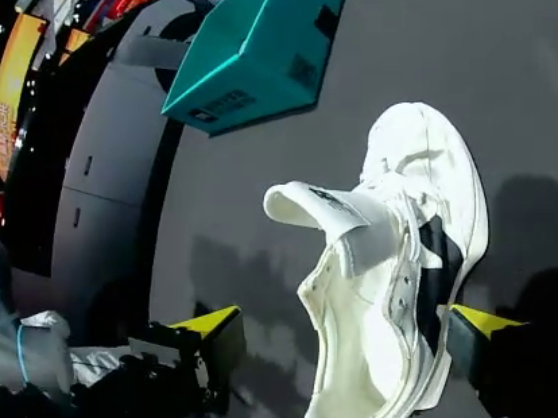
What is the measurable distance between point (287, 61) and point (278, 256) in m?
0.270

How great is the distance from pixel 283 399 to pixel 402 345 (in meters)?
0.272

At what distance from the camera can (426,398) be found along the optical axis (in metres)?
0.183

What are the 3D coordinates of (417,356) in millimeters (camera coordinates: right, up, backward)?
(82, -95, -147)

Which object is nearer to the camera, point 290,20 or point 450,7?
point 450,7

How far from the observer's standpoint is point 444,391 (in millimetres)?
187

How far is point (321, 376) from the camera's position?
188 millimetres

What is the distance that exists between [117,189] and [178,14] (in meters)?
1.750

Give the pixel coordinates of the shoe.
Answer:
(387, 277)

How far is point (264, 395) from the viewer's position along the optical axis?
1.203 feet

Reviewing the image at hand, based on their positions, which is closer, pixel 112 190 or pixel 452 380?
pixel 452 380

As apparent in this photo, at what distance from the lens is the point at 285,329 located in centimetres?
35.8

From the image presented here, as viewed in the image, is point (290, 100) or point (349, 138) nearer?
point (349, 138)

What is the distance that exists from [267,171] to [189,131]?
1.675 ft

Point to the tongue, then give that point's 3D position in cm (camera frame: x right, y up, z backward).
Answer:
[313,205], at (1.5, 0.2, -12.2)

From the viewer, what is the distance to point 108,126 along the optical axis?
205.4 cm

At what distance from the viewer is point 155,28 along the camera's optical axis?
7.045 feet

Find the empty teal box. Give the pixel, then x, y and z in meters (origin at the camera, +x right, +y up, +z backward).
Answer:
(259, 42), at (-0.036, 0.212, -0.326)

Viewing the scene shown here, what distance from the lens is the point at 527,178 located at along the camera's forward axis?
0.171 metres

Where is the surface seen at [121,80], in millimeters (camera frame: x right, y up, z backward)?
(-1445, 1083, -2060)
